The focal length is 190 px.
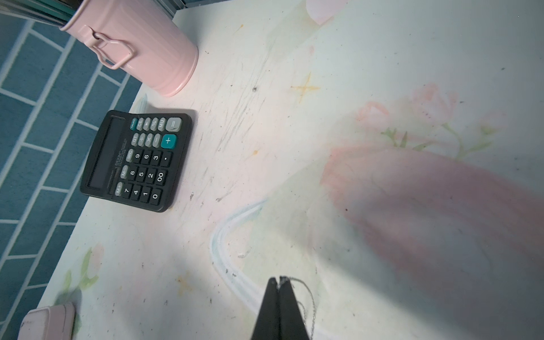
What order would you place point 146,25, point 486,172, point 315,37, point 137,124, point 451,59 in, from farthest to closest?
1. point 137,124
2. point 146,25
3. point 315,37
4. point 451,59
5. point 486,172

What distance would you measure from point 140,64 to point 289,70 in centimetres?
18.9

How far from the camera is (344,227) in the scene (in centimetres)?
14.1

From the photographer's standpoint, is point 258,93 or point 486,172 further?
point 258,93

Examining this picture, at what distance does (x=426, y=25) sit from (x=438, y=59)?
3.2 cm

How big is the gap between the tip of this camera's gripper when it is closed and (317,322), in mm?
67

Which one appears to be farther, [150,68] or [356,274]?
[150,68]

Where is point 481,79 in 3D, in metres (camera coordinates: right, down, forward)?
(0.137, -0.060, 0.126)

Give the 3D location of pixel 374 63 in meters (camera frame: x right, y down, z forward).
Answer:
(0.085, -0.089, 0.161)

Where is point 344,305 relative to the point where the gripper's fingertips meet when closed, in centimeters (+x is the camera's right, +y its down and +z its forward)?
(4.7, 3.1, 3.4)

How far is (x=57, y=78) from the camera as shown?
31.3 centimetres

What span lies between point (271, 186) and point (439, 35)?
0.559ft

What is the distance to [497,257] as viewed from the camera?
0.339 ft

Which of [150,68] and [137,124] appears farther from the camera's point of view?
[137,124]

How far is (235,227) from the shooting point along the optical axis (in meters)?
0.184

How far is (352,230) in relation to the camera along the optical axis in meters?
0.138

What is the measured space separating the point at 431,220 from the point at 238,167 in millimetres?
163

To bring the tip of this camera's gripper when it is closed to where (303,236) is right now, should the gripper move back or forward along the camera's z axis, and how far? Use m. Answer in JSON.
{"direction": "forward", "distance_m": 0.058}

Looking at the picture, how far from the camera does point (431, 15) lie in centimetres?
15.1

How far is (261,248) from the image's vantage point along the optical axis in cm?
16.7

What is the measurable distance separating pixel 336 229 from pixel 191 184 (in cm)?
16.9

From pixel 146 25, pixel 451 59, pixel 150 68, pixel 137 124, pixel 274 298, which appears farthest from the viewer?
pixel 137 124

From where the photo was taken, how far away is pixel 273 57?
0.217m

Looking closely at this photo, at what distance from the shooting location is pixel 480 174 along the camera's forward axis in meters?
0.115

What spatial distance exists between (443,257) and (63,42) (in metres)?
0.537

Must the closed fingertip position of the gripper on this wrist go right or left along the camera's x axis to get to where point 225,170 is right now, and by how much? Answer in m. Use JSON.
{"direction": "left", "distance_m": 0.054}

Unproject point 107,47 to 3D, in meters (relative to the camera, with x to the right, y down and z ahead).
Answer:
(-0.187, -0.134, 0.214)
